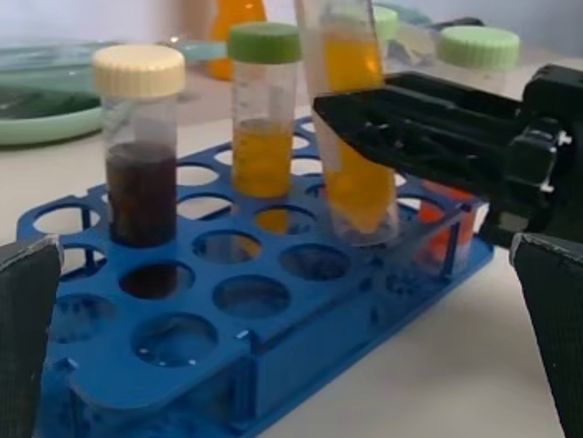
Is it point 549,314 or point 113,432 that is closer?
point 549,314

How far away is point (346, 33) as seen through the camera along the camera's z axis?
234mm

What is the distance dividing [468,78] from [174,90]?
133 mm

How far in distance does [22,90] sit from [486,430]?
0.392 metres

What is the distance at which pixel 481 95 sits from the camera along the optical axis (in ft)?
0.811

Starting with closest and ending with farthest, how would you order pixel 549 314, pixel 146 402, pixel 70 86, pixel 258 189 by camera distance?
1. pixel 549 314
2. pixel 146 402
3. pixel 258 189
4. pixel 70 86

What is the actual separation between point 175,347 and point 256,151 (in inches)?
4.34

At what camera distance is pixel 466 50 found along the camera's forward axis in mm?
285

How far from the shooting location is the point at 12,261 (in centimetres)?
8.1

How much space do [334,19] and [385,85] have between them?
0.101ft

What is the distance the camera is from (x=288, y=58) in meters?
0.276

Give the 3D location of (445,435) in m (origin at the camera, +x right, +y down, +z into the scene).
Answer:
(0.054, 0.077, 0.239)

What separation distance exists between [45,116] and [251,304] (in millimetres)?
325

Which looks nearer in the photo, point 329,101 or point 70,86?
point 329,101

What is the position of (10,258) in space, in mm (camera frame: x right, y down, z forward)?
(-36, 5, 81)

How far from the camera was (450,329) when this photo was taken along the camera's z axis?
11.82 inches

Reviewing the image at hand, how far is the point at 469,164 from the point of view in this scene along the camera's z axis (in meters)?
0.220

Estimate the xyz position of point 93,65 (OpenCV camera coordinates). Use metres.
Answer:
(-0.072, -0.056, 0.231)

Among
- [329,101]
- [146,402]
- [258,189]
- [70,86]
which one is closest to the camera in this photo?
[146,402]

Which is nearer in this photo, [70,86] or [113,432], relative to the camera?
[113,432]

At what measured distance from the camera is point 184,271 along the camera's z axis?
0.253 meters

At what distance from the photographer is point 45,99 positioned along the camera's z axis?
1.588 ft

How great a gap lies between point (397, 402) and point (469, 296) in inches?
3.58
